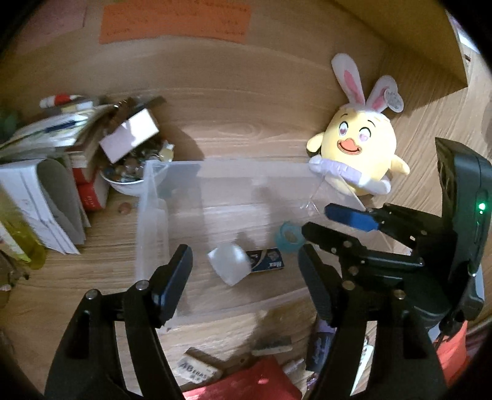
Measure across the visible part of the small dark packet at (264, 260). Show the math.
True size: about 2.5 cm
Edges: (263, 249), (266, 271)
Apparent size = sqrt((266 - 263)^2 + (271 - 249)^2) = 22 px
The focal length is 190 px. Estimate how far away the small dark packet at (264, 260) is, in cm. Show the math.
Depth = focal length * true size / apparent size = 190 * 2.5 / 22 = 21.6 cm
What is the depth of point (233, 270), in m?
0.17
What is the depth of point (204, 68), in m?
0.22
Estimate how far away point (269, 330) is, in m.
0.16
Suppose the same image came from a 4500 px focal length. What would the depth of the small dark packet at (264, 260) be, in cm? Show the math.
Depth = focal length * true size / apparent size = 4500 * 2.5 / 22 = 511.4 cm
